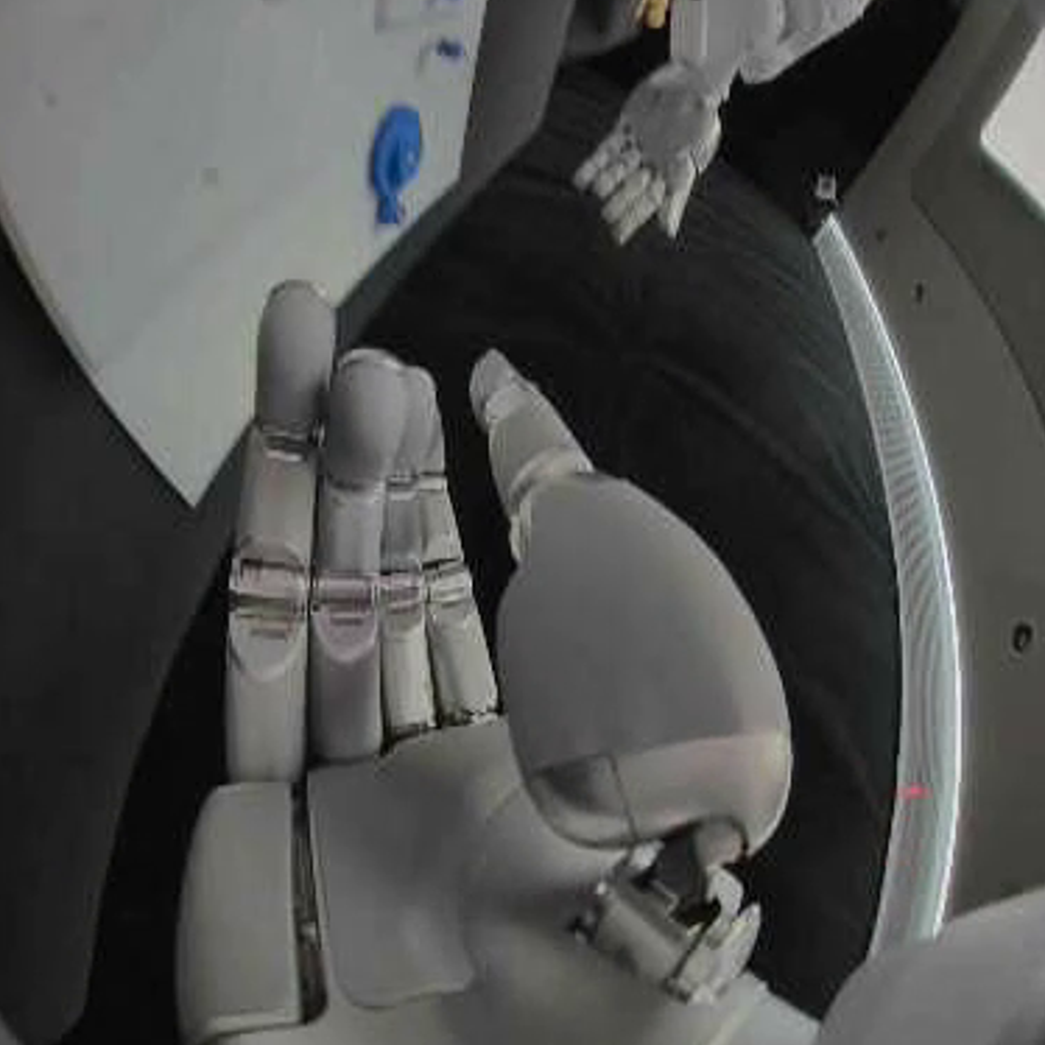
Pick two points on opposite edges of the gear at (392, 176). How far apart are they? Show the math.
Physical size ~ 8.2 cm
Edges: (386, 225), (401, 103)
Size in pixels = sqrt((401 - 386)**2 + (225 - 103)**2) = 123 px
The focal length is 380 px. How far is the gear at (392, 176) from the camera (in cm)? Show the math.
Distance = focal length * physical size / size in pixels = 380 * 8.2 / 123 = 25.3 cm
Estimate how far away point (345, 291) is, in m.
0.285
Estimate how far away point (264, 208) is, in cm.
15.9
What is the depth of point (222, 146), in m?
0.113
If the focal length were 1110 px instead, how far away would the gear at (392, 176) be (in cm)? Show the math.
Distance = focal length * physical size / size in pixels = 1110 * 8.2 / 123 = 74.0 cm
